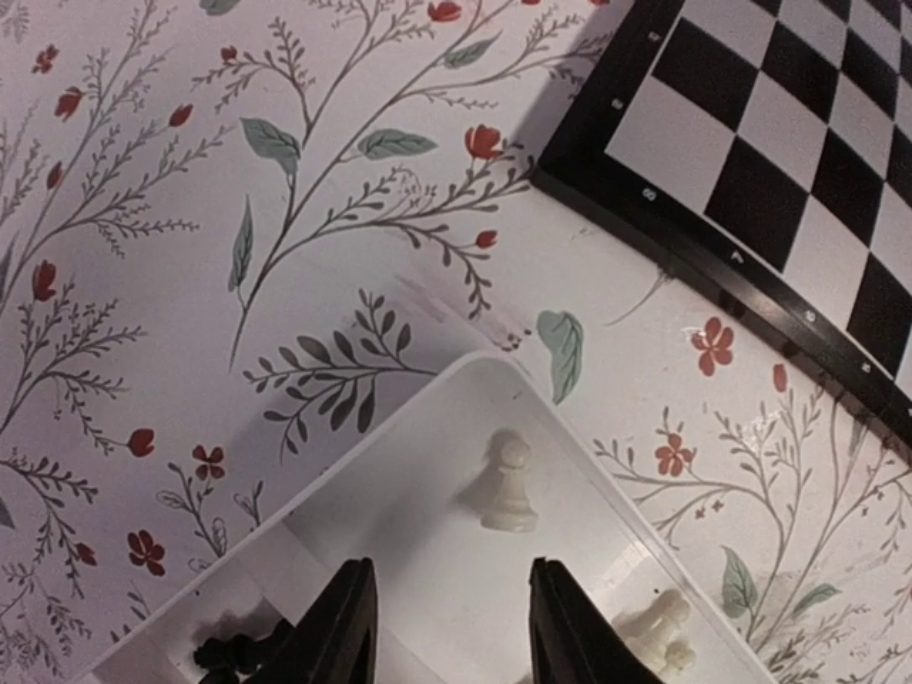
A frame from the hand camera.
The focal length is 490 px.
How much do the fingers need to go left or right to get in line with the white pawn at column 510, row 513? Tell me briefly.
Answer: Roughly 0.6 inches right.
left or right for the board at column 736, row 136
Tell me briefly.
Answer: Right!
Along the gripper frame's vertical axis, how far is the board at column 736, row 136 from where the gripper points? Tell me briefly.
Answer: Go 3.5 inches up.
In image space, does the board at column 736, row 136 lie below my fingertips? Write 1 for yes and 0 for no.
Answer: 0.
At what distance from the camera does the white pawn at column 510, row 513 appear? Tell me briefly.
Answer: Approximately 5.1 inches.
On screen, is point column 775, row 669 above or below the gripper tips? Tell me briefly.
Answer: In the photo, point column 775, row 669 is below the gripper tips.
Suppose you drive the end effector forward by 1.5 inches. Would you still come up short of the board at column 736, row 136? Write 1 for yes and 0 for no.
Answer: 1
